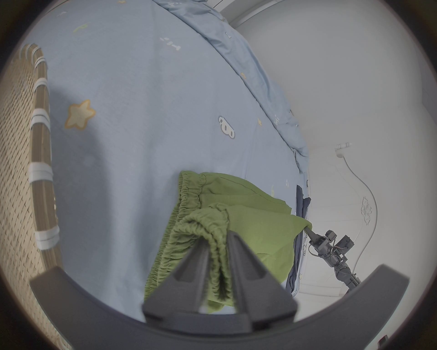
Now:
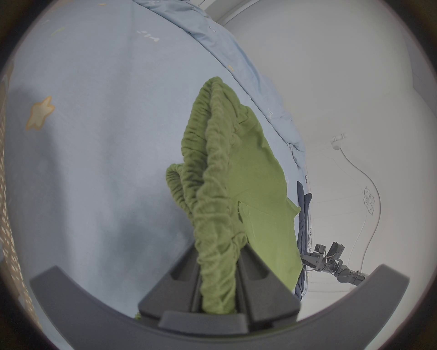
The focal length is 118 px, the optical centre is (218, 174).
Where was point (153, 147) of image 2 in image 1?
[180, 152]
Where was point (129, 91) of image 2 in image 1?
[160, 103]
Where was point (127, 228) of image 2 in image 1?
[160, 212]
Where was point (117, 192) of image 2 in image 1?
[155, 185]
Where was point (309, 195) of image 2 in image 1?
[308, 199]
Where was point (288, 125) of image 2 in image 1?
[293, 131]
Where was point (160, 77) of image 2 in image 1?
[184, 90]
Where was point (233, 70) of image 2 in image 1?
[245, 77]
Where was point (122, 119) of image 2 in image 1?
[157, 128]
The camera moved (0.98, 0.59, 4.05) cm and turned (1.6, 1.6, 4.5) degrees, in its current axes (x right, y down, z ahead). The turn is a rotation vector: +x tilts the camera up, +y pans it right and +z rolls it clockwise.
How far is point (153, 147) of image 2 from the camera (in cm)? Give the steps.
Match in image 1: (180, 152)
Lens distortion: too large to triangulate
Depth: about 10.5 cm
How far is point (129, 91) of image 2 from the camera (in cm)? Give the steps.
Match in image 1: (160, 103)
Lens distortion: too large to triangulate
Depth: about 9.2 cm
